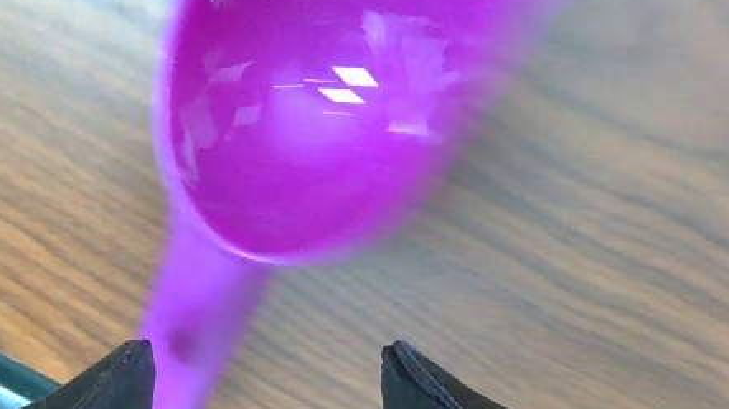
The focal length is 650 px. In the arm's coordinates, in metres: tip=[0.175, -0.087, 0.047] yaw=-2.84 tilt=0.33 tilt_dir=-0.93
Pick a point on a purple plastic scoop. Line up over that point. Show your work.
Purple plastic scoop: pixel (353, 2)
Going straight down, the gripper lands at: (283, 256)
Offset right in the picture ≈ 0.015 m
Offset up in the picture ≈ 0.070 m
Picture right, in the arm's axes = (cos(yaw), sin(yaw)) = (cos(-2.84), sin(-2.84)) = (-0.955, -0.297)
Picture up, in the arm's axes = (-sin(yaw), cos(yaw)) = (0.297, -0.955)
Move = offset right × picture right + offset up × picture up = 0.015 × (-0.955, -0.297) + 0.070 × (0.297, -0.955) = (0.006, -0.071) m
Goal = tip + move = (0.175, -0.087) + (0.006, -0.071) = (0.181, -0.158) m
Distance to move = √(0.006² + (-0.071)²) = 0.071 m
Already lined up (within 0.02 m)? 0.071 ≥ 0.02, so no
